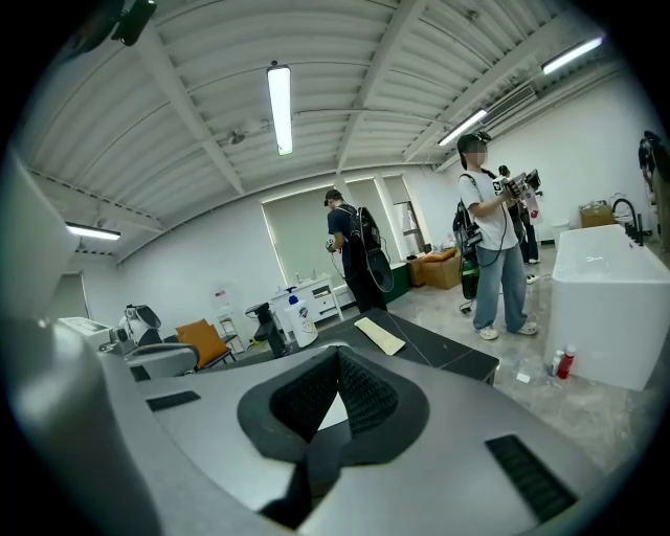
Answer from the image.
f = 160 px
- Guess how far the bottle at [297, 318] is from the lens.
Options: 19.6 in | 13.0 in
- 19.6 in
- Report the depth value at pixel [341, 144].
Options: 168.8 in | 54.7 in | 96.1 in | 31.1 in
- 96.1 in
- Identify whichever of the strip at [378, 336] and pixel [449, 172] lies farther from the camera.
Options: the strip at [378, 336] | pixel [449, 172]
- pixel [449, 172]
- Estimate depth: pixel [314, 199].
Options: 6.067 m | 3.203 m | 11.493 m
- 3.203 m
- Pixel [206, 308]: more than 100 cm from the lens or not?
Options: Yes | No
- Yes
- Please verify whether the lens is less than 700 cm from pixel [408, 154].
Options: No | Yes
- Yes
